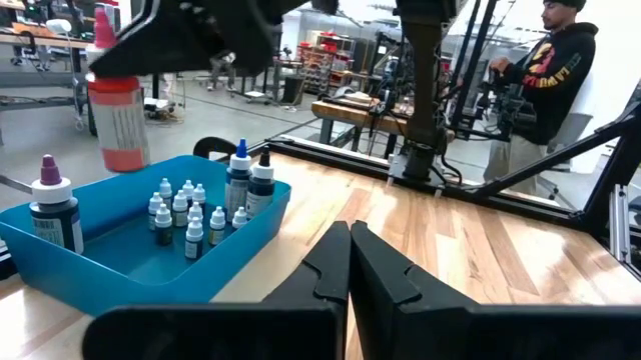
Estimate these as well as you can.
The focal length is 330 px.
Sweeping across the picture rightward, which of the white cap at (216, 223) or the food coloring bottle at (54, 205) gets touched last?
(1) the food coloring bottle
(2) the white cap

(2) the white cap

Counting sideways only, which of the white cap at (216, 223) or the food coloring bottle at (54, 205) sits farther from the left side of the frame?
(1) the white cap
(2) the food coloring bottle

(1) the white cap

